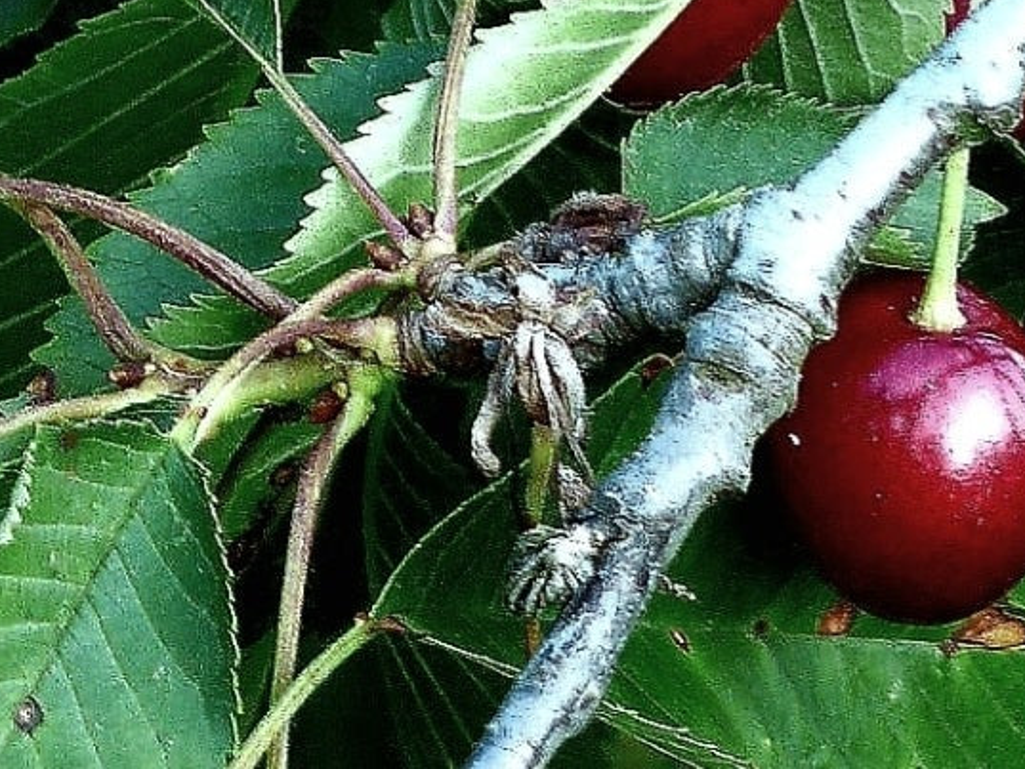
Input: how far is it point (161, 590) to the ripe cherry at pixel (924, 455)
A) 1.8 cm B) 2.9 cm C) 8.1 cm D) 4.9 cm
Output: D)
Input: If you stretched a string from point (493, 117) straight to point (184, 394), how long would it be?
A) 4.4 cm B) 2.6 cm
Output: B)
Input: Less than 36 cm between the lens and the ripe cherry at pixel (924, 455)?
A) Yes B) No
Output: A)
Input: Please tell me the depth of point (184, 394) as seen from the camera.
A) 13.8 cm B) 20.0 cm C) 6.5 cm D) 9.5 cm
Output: B)
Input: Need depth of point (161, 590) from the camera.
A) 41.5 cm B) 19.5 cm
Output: B)
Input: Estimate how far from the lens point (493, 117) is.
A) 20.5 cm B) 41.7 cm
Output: A)
